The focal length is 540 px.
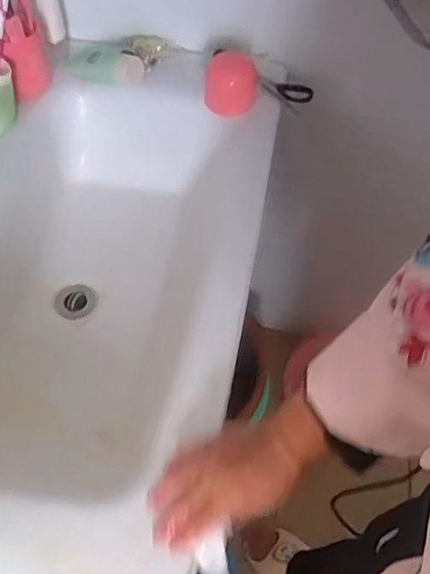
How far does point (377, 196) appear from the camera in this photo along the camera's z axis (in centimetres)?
107.8

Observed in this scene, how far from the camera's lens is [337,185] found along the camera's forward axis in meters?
1.050

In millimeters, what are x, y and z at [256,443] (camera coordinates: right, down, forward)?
(36, 137, 462)

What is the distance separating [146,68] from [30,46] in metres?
0.183

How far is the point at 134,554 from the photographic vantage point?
451 mm

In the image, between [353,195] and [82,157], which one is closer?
[82,157]

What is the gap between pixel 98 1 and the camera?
949 millimetres

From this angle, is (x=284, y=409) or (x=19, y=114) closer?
(x=284, y=409)

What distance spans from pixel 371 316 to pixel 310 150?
24.01 inches

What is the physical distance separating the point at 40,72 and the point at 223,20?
0.378 metres

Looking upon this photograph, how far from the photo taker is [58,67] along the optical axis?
835mm

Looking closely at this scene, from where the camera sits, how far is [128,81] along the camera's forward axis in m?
0.844

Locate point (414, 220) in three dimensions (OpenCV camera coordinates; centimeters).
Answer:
(41.4, -13.6, 115.9)

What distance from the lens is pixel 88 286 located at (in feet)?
2.699

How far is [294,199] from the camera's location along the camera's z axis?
43.00 inches

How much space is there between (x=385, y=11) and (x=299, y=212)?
0.491 meters

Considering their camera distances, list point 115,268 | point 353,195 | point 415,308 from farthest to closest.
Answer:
point 353,195 → point 115,268 → point 415,308

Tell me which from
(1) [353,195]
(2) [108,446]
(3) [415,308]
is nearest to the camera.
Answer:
(3) [415,308]

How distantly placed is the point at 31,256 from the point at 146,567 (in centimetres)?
48.6

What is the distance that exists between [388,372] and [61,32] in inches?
29.93

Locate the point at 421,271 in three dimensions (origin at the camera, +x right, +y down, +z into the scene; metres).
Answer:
(0.129, -0.009, 0.346)

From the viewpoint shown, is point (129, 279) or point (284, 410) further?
point (129, 279)

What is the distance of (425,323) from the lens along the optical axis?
355mm
